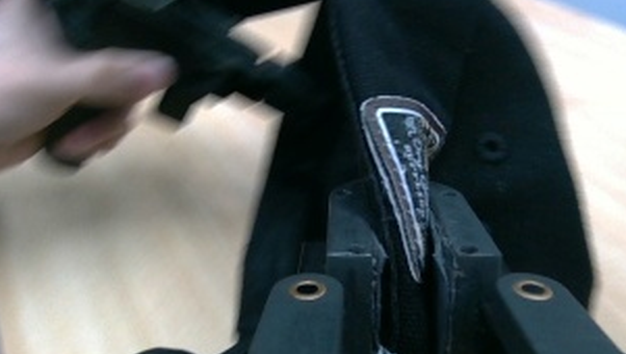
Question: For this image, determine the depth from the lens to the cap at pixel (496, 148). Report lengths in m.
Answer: Roughly 0.127 metres from the viewpoint.

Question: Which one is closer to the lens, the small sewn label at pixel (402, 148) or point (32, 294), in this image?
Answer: I'd say the small sewn label at pixel (402, 148).

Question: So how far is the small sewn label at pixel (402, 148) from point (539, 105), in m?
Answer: approx 0.057 metres

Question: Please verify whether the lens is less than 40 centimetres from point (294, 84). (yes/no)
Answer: Yes

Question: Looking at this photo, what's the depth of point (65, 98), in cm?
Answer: It's roughly 19.0 centimetres from the lens.

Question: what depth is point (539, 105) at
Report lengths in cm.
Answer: I'd say 12.5 centimetres.

